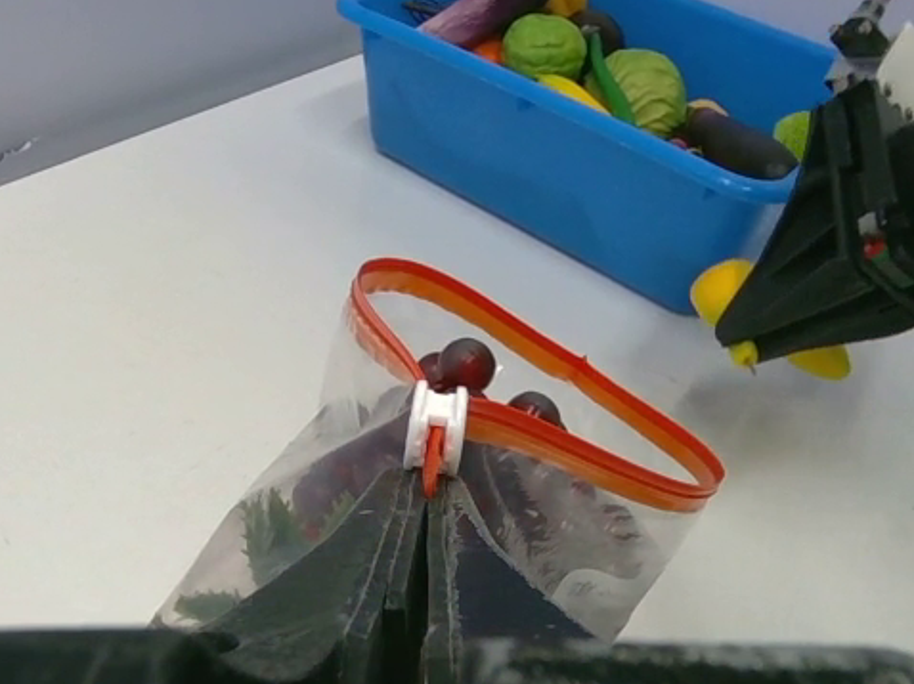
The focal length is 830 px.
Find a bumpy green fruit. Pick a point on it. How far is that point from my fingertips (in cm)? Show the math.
Where the fingertips would meet: at (428, 490), depth ~ 14.9 cm
Bumpy green fruit: at (542, 44), depth ~ 66.4 cm
Forward = object depth - fingertip depth = 66.4 - 14.9 = 51.5 cm
Right of the fingertips ~ 7.4 cm
Down from the fingertips ~ -30.1 cm
Total distance = sqrt(forward**2 + right**2 + down**2) = sqrt(51.5**2 + 7.4**2 + (-30.1)**2) = 60.1 cm
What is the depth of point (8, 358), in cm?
48.3
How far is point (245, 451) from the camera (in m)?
0.457
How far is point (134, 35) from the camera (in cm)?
70.2
